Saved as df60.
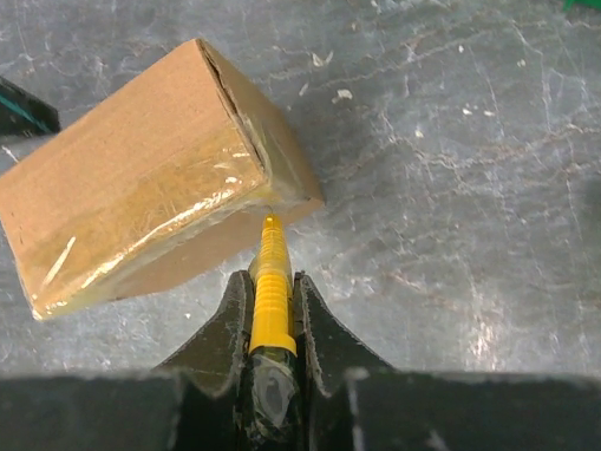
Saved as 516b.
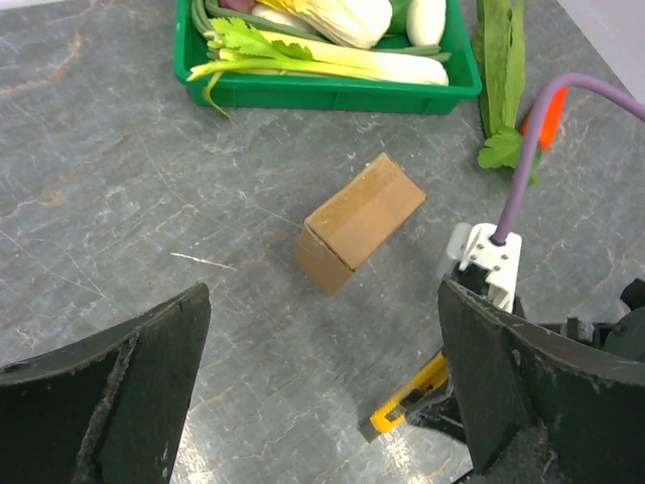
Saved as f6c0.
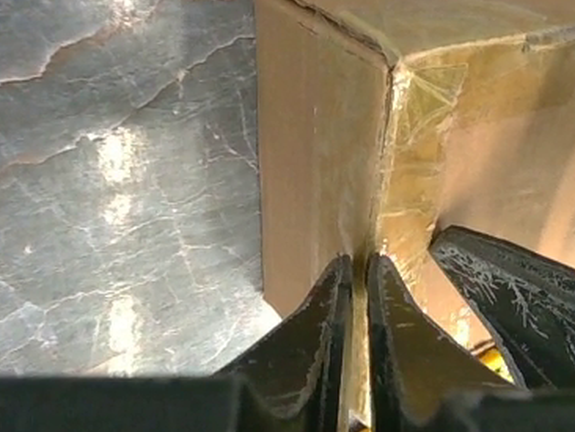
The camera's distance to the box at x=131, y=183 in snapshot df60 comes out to 0.17 metres.
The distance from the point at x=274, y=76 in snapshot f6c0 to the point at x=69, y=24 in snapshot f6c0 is 0.05 metres.
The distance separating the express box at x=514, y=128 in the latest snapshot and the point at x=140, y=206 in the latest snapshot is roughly 0.10 metres.
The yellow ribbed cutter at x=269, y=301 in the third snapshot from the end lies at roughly 0.11 metres from the camera.
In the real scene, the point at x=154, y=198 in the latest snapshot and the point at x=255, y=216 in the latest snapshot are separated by 0.04 metres, point to point.
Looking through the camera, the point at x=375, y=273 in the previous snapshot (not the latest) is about 0.45 metres away.
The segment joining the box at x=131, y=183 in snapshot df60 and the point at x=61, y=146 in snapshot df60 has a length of 0.04 metres.
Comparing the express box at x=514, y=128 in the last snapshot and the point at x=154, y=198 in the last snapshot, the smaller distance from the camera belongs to the express box at x=514, y=128 in the last snapshot.
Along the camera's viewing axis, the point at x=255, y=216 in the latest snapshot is 0.20 metres out.
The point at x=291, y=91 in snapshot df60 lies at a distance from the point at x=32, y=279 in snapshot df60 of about 0.16 metres.
